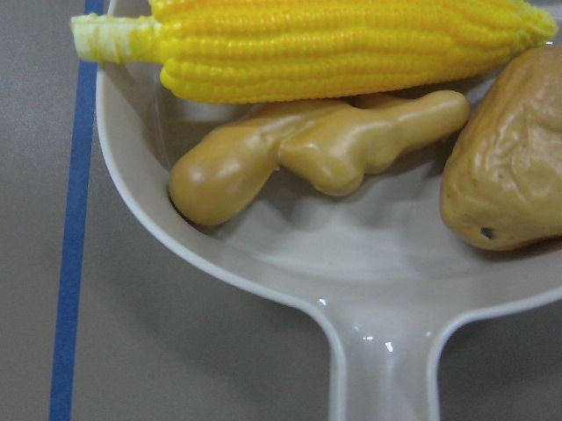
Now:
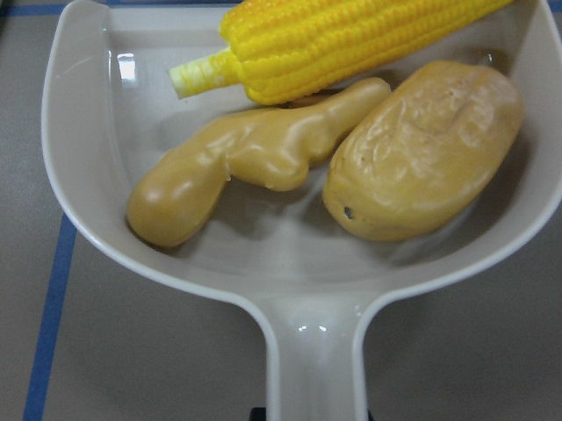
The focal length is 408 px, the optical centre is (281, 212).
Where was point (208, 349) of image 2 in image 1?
[250, 296]
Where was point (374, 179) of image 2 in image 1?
moved
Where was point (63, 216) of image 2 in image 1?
[72, 148]
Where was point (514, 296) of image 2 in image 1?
out of view
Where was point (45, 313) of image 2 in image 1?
[64, 259]
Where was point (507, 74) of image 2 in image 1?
out of view
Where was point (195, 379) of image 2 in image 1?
[237, 328]
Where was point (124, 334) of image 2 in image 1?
[155, 281]
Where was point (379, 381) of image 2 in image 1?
hidden
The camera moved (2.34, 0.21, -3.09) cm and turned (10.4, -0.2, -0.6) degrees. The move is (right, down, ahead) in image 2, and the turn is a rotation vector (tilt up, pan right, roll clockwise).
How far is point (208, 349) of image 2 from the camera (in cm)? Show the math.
Match in image 1: (250, 296)
Lens distortion: small
With the camera's turn undone = (250, 296) rotated by (-10.4, 0.2, 0.6) degrees = (248, 377)
Parallax in x = 248 - 208 = 40 px
Pixels from centre = 248 - 281 = -33 px
Depth = (focal length × move right - pixels from centre × move ahead) / parallax = (408 × 2.34 - (-33) × (-3.09)) / 40 = (954.72 - 101.97) / 40 = 852.75 / 40 = 21.3 cm
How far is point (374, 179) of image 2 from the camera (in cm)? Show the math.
Match in image 1: it moved, so can't triangulate
Depth by eye ≈ 15.0 cm
